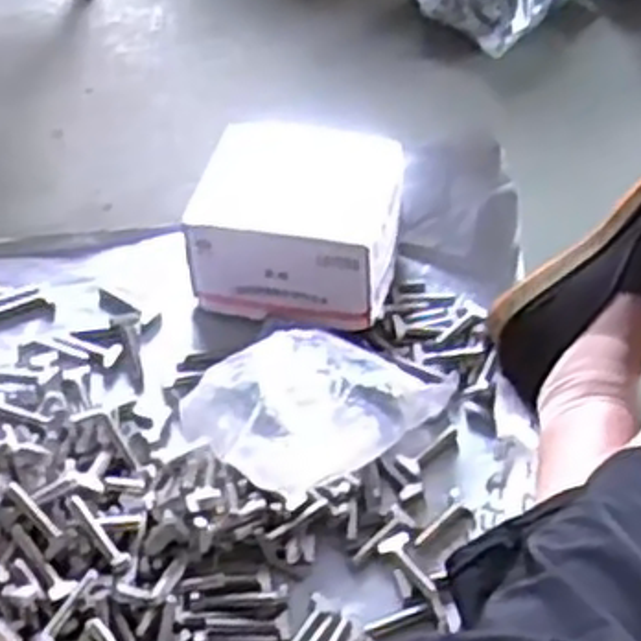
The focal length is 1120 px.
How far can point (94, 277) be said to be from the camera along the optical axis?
0.924 m

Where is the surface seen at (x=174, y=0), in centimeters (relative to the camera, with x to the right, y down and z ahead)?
(-15.6, -34.2, 119.3)

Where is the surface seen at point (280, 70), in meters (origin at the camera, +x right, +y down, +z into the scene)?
(-0.040, -0.253, 1.132)

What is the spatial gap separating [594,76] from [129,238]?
1.692 ft

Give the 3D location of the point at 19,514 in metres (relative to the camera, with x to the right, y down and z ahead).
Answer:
(-0.188, 0.121, 0.719)

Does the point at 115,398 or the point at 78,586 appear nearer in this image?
the point at 78,586

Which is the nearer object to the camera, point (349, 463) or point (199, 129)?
point (349, 463)

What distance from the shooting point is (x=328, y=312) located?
868 millimetres

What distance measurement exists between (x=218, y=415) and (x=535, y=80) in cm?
54.8

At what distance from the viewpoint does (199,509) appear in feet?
2.455

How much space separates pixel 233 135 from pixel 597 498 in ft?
1.428

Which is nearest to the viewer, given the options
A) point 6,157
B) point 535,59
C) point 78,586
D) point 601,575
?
point 601,575

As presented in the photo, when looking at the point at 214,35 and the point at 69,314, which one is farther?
the point at 214,35

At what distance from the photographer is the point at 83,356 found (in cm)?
85.7

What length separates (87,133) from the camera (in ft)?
3.404

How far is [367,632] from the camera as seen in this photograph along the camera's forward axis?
28.86 inches

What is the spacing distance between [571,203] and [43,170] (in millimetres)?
473

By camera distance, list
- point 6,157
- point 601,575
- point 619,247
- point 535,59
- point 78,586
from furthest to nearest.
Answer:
point 535,59
point 6,157
point 619,247
point 78,586
point 601,575

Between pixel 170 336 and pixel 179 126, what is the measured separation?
26.1 centimetres

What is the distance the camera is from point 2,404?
787mm

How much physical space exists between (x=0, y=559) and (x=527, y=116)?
0.666 m

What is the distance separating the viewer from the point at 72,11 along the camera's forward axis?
1.162 metres

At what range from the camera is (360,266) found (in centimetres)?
82.3
